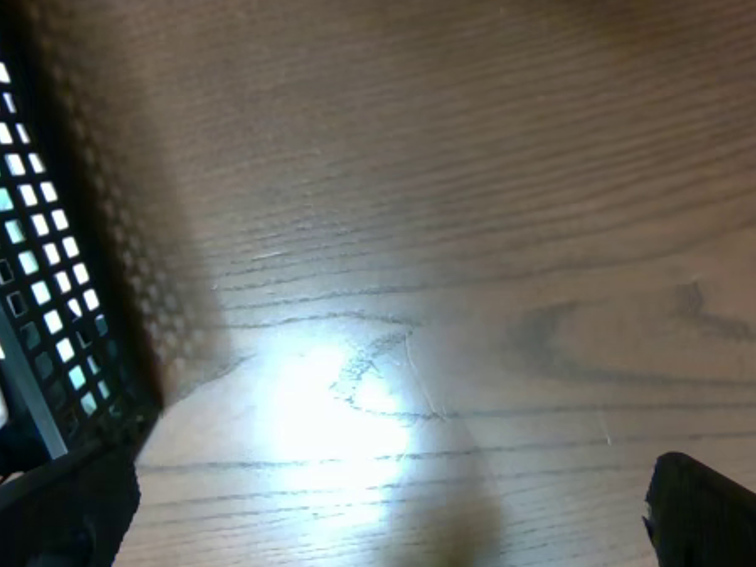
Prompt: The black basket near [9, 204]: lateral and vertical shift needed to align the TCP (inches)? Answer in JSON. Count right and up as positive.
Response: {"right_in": -5.5, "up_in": 0.7}

